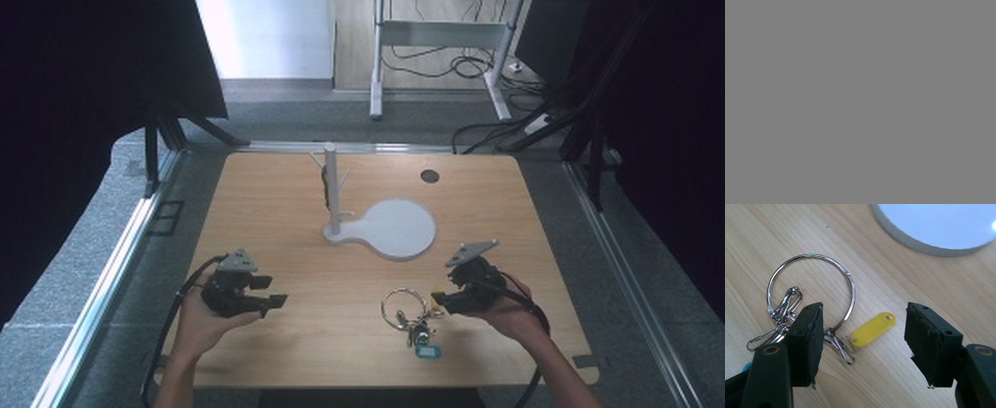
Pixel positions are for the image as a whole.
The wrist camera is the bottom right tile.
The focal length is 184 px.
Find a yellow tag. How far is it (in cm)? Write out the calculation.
Pixel: (873, 329)
Opposite edges: (851, 343), (893, 315)
Size in pixels = √((893 − 851)² + (343 − 315)²) = 50 px
Real size ≈ 4.8 cm
Distance from the camera = focal length × real size / size in pixels = 184 × 4.8 / 50 = 17.7 cm
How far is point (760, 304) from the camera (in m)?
0.181
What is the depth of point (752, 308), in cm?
18.0
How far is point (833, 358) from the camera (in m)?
0.172
